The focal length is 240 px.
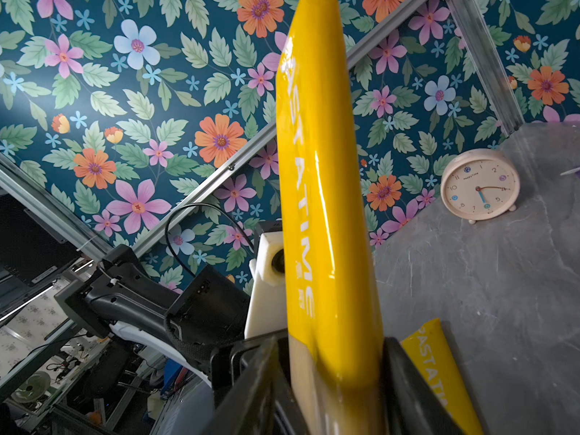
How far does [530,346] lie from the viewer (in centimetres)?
25.0

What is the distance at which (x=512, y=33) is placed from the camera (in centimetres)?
44.8

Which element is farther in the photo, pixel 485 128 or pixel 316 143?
pixel 485 128

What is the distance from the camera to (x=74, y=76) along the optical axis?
592 millimetres

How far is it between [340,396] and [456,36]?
2.531ft

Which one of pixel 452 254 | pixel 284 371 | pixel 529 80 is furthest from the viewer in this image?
pixel 529 80

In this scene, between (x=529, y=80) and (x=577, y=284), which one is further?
(x=529, y=80)

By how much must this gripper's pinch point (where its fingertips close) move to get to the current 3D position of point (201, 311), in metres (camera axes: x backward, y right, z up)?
(-0.157, -0.096, -0.036)

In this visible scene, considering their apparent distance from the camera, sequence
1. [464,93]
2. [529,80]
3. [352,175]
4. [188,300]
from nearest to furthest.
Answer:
[352,175] → [188,300] → [529,80] → [464,93]

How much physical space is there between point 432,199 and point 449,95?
0.875 ft

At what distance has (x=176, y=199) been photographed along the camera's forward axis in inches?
26.34

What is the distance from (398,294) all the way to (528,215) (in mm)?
262

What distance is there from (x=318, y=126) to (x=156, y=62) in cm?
65.2

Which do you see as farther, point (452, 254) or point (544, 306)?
point (452, 254)

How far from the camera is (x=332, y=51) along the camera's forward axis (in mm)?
79

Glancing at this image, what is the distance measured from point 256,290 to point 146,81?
60.1 centimetres

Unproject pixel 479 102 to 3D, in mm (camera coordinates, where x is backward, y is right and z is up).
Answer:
(-578, 511, 292)

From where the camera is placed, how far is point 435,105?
58.6 cm

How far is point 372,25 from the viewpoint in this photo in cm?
53.5

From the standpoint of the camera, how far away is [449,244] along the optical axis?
1.463 ft

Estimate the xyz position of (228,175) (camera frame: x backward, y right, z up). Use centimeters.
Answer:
(-61.2, -13.9, 9.5)

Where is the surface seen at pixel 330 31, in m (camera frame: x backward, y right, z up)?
(-0.080, 0.014, 0.060)

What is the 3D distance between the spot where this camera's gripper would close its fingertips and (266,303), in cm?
9.7

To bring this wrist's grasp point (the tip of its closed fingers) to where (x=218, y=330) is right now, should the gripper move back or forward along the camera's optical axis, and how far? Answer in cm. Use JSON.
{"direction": "forward", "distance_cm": 16.3}

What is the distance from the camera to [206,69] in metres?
0.579

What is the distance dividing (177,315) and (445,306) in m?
0.377

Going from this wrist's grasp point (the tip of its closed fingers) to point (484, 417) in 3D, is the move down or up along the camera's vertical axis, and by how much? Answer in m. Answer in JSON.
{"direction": "down", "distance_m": 0.160}
